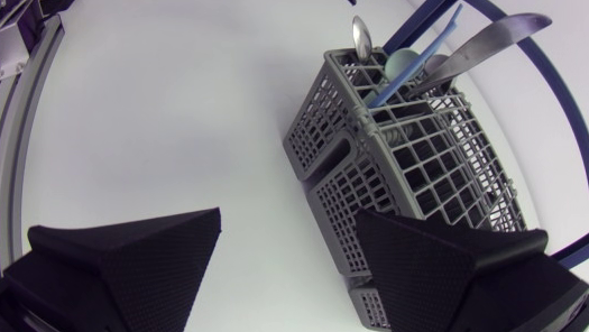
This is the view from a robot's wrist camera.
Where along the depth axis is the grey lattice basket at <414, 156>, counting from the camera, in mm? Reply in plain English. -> I'd say 143 mm.
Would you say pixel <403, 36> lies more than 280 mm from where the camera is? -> no
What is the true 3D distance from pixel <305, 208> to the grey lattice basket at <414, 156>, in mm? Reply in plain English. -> Straight line: 123 mm.
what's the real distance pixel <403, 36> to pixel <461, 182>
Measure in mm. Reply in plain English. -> Around 118 mm.
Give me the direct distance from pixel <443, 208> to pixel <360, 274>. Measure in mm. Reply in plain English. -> My estimate is 92 mm.
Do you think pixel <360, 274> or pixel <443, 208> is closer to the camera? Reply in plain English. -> Pixel <443, 208> is closer.
